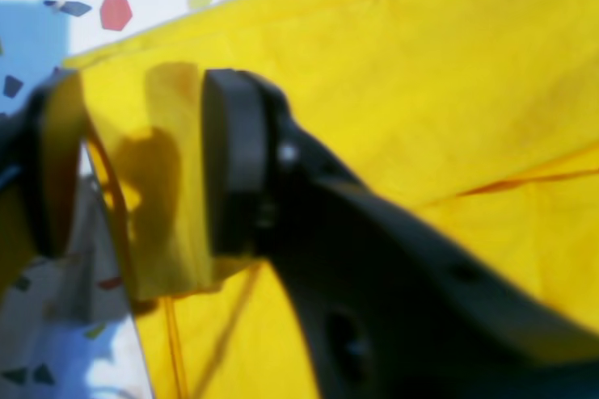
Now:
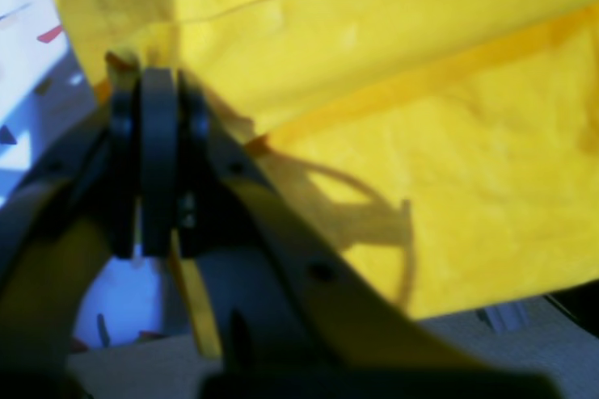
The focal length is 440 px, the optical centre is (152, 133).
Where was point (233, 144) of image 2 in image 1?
on the gripper
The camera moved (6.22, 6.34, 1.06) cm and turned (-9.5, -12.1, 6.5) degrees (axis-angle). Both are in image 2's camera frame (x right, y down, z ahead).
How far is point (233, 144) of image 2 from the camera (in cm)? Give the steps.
Same point in image 1: it moves with the camera, so can't triangulate
Estimated depth ≈ 9.7 cm
